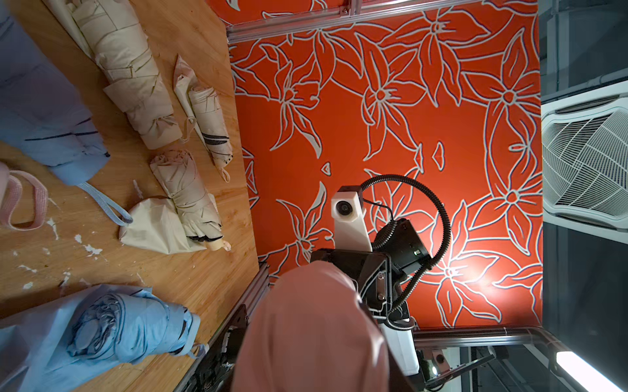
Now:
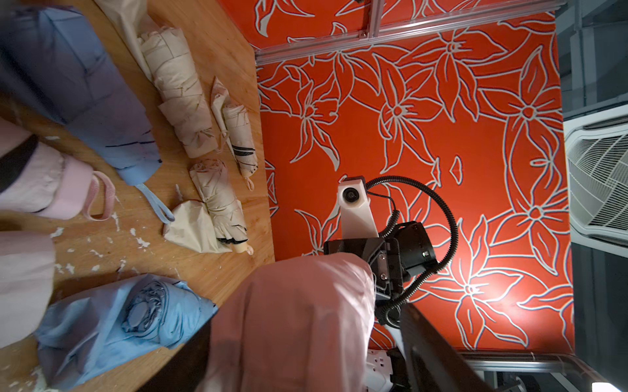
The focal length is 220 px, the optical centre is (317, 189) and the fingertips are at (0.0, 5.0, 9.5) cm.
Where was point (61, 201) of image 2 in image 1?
out of view
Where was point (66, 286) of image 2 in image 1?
out of view
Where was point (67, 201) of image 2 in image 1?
out of view
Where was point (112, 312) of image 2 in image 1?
[50, 338]
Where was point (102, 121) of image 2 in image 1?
[17, 109]
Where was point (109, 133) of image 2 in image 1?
[28, 123]
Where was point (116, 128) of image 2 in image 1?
[38, 117]
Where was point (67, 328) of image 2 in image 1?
out of view
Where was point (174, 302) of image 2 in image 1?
[132, 316]
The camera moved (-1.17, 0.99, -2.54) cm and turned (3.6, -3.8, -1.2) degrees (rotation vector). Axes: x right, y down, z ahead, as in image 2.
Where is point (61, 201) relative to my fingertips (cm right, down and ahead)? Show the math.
In image 1: out of view, so can't triangulate
Depth by eye ≈ 19.1 cm
Right of the camera ≈ -22.3 cm
Down from the camera ≈ 0.9 cm
Offset = (right, down, depth) - fingertips = (-22.3, 0.9, 19.1) - (0.0, 5.0, 9.5) = (-22.3, -4.1, 9.6) cm
Between the fingers? no
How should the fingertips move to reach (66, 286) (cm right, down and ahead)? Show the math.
In image 1: out of view, so can't triangulate
Depth by eye ≈ 21.0 cm
Right of the camera ≈ -24.0 cm
Down from the camera ≈ 8.7 cm
Offset = (right, down, depth) - fingertips = (-24.0, 8.7, 21.0) - (0.0, 5.0, 9.5) = (-24.0, 3.7, 11.5) cm
Between the fingers? no
